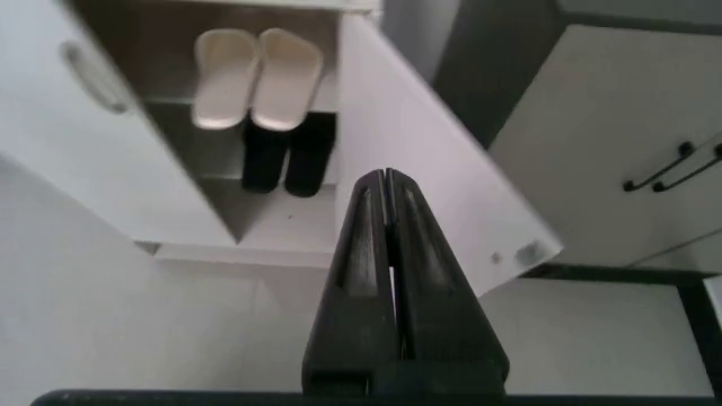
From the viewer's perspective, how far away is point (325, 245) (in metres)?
0.986

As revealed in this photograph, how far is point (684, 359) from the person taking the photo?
42.12 inches

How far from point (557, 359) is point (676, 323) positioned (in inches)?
15.84

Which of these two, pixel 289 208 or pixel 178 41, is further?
pixel 289 208

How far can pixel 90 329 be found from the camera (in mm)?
1024

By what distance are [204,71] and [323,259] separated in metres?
0.631

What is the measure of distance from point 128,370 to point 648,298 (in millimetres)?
1528

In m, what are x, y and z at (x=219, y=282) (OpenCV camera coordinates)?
(-0.401, 0.238, 1.072)

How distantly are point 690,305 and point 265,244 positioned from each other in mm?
1283

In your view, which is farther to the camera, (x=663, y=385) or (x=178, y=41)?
(x=663, y=385)

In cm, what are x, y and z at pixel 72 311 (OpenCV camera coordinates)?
(-80.7, 31.7, 104.2)

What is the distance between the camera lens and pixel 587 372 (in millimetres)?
1038

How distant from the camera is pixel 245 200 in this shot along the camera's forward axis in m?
1.036

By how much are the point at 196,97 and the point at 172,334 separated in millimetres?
749

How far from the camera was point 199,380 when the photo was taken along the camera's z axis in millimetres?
992

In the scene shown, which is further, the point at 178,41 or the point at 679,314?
the point at 679,314

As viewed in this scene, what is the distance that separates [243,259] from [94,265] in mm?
448

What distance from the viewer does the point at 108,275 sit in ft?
3.564

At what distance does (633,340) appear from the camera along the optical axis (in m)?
1.075

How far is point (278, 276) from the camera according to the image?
3.549ft

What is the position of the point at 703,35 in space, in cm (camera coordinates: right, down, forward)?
(33.7, -16.0, 35.6)
